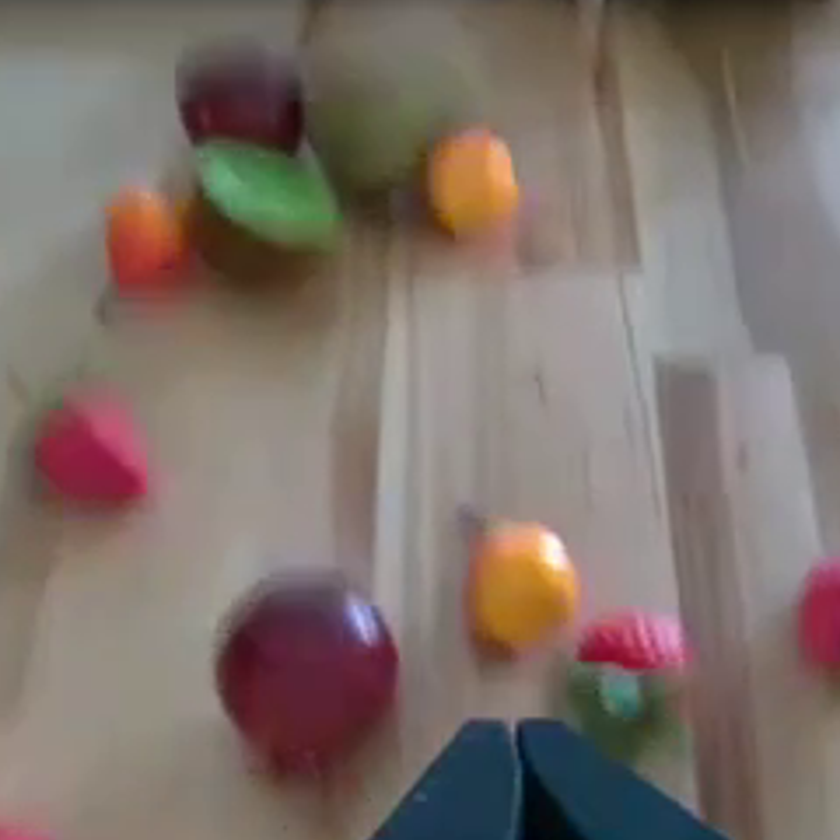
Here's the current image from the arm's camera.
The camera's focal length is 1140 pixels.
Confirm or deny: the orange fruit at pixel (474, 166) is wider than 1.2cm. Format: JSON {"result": true}
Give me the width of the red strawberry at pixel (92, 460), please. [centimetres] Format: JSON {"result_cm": 3.2}
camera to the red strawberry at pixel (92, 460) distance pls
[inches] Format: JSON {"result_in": 13.1}
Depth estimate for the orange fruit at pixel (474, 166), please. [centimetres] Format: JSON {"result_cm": 38.7}
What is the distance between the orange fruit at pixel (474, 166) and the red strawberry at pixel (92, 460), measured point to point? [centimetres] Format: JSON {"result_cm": 16.5}
